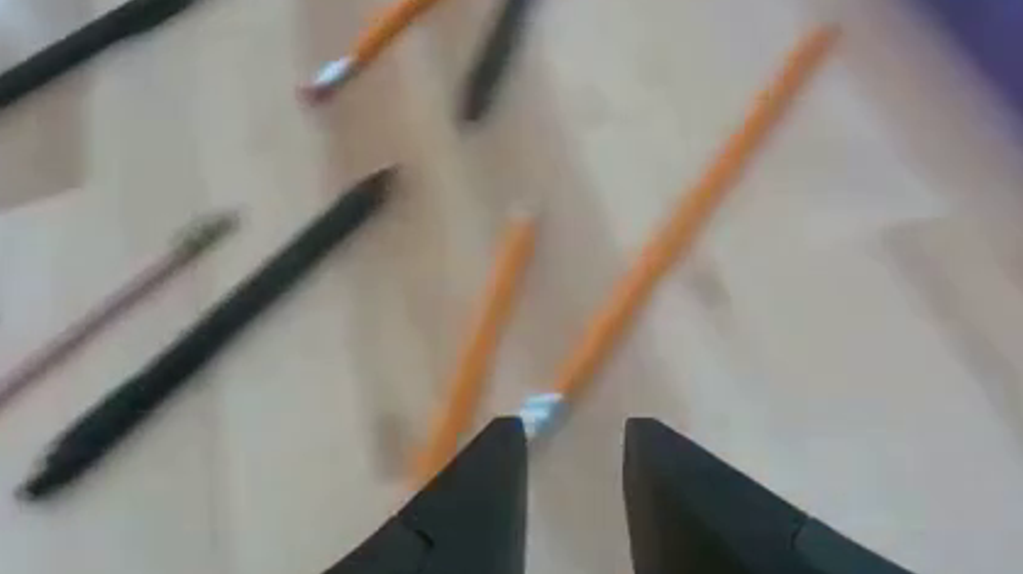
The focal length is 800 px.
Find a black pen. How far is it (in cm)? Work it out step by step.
Position in the image: (118, 414)
Endpoints: (24, 497), (393, 169)
Apparent size = √((393 - 24)² + (497 - 169)²) = 494 px
Actual size ≈ 14.5 cm
Distance = focal length × actual size / apparent size = 800 × 14.5 / 494 = 23.5 cm
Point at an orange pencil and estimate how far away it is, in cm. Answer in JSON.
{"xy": [672, 240], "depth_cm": 23.3}
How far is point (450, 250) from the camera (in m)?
0.246
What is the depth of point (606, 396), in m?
0.214
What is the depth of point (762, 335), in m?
0.215
